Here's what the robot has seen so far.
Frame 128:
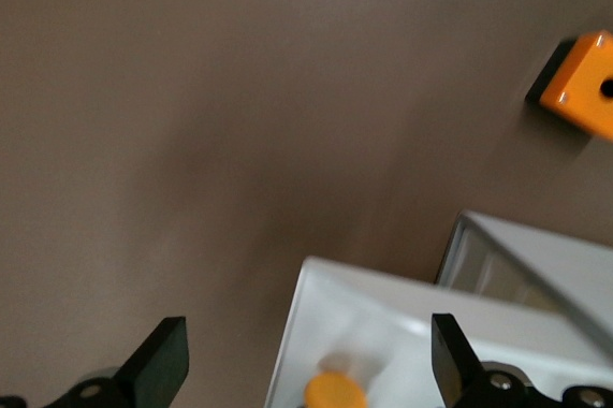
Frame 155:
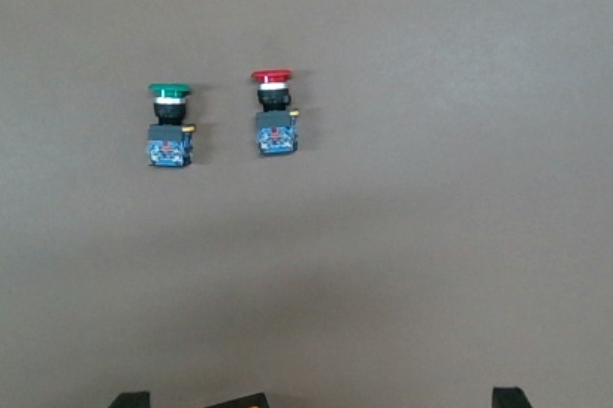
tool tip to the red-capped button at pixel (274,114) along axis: 39 centimetres.
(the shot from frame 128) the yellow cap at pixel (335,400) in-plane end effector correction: 1 centimetre to the right and 8 centimetres down.
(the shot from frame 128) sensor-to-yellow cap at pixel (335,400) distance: 24 centimetres.
